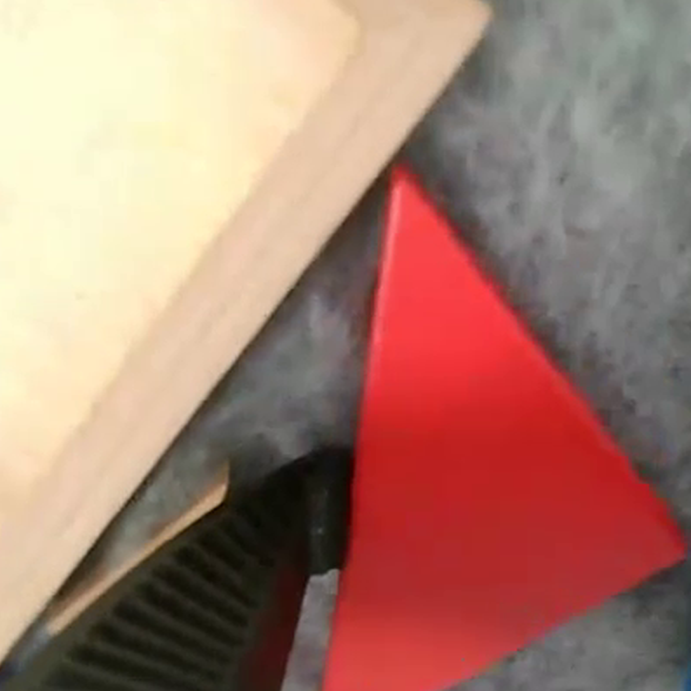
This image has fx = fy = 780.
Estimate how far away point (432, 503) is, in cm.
10.8
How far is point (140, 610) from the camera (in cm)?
8.8
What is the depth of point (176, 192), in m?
0.097
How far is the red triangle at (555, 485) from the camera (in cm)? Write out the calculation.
Actual size ≈ 4.5 cm
Edge pixels: (355, 459), (664, 500)
Size in pixels = √((664 − 355)² + (500 − 459)²) = 312 px
Distance = focal length × actual size ÷ size in pixels = 780 × 4.5 ÷ 312 = 11.2 cm
